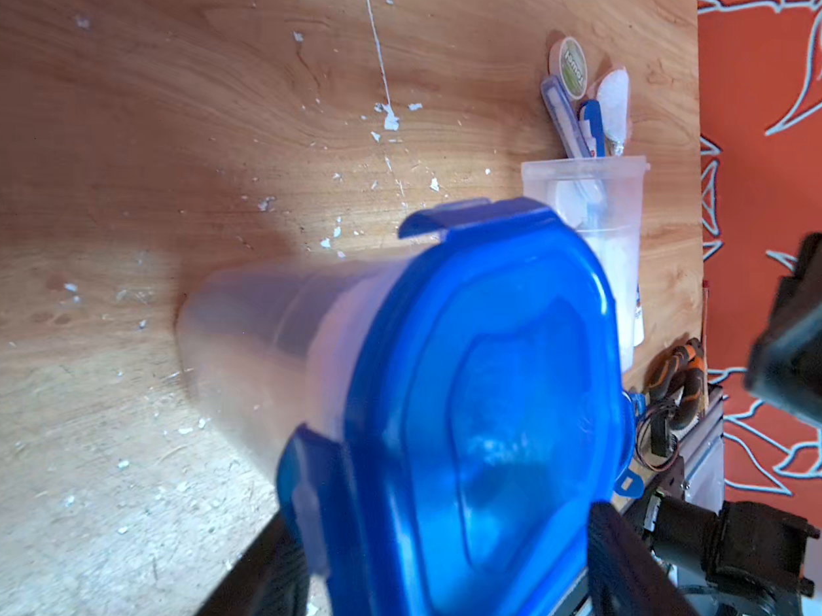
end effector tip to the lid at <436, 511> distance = 0.020 m
